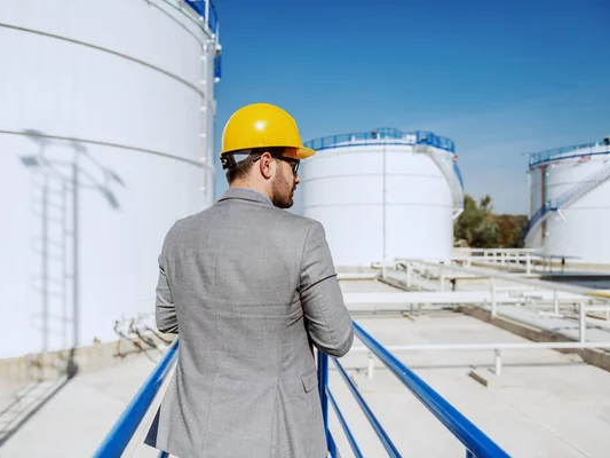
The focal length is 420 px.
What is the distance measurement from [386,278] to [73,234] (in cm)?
1232

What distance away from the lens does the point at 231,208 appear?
46.6 inches

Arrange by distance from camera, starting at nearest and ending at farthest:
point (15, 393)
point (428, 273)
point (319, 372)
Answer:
point (319, 372), point (15, 393), point (428, 273)

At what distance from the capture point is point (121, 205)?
22.6ft

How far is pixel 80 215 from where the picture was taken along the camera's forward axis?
644 centimetres

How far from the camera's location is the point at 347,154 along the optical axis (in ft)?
69.5

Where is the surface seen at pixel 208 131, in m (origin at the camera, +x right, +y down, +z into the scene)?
(-2.02, -2.05, 8.86)

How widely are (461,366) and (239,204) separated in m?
6.17

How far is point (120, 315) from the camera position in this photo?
271 inches

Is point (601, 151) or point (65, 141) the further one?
point (601, 151)

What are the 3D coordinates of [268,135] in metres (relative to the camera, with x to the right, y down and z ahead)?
(-0.11, -0.29, 1.31)

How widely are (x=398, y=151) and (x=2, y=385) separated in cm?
1811

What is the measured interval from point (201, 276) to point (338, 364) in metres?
1.59

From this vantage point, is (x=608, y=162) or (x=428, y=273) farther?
(x=608, y=162)

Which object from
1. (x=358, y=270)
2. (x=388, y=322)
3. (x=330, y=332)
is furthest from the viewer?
(x=358, y=270)

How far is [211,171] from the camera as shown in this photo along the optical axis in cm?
921

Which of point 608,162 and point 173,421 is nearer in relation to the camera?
point 173,421

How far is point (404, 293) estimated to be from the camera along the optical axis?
8.06m

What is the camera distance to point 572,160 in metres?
24.0

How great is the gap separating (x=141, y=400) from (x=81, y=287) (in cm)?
602

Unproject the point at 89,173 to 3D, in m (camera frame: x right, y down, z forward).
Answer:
(-3.35, -0.86, 6.54)

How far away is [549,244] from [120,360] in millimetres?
24887

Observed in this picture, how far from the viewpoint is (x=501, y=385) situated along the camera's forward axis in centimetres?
543
